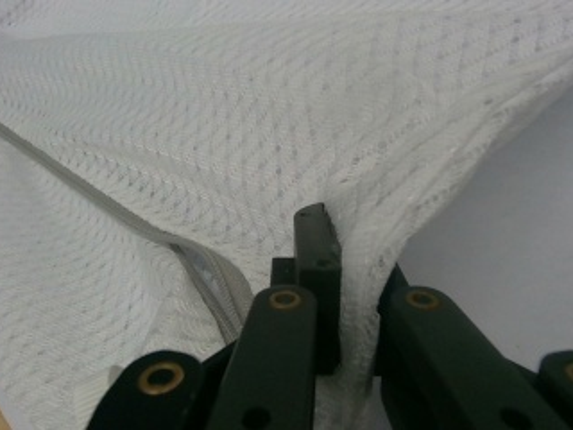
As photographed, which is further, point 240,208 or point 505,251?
point 240,208

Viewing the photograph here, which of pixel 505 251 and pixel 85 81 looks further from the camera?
pixel 85 81

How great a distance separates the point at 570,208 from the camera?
107 millimetres

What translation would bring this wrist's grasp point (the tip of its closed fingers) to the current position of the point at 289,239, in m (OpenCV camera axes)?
(-0.011, 0.001, 0.012)

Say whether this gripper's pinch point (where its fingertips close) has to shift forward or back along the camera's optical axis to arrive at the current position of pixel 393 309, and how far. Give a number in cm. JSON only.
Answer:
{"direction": "back", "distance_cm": 4.3}

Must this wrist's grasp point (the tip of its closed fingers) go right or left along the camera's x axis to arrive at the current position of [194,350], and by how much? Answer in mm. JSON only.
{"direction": "left", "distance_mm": 41}

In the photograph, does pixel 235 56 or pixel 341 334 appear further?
pixel 235 56

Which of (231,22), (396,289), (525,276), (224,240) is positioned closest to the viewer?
(396,289)

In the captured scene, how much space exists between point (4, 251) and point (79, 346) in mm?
78

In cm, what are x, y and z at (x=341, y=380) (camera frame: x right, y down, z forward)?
(1.1, 3.4, 7.9)

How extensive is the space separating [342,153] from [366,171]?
0.018 meters

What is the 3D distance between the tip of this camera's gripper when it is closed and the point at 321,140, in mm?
40

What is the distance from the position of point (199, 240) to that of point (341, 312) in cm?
8.1

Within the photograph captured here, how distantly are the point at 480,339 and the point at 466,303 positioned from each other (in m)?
0.057

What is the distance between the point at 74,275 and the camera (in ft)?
0.578

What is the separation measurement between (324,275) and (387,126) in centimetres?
6.3

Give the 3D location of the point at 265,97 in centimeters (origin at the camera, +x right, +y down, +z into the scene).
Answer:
(-0.8, -4.8, 16.1)

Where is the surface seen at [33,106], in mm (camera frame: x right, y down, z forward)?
(-153, -66, 238)

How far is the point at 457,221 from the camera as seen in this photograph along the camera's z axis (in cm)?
11.9

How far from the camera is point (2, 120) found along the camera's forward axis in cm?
24.6

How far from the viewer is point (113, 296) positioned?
0.531ft

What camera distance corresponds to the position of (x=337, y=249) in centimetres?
8.3

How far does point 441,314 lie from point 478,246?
5.8cm

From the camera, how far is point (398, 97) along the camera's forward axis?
0.122 meters

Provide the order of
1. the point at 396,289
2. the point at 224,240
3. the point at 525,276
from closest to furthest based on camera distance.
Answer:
the point at 396,289, the point at 525,276, the point at 224,240

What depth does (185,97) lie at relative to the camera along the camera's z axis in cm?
18.0

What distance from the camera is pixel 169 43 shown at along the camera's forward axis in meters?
0.197
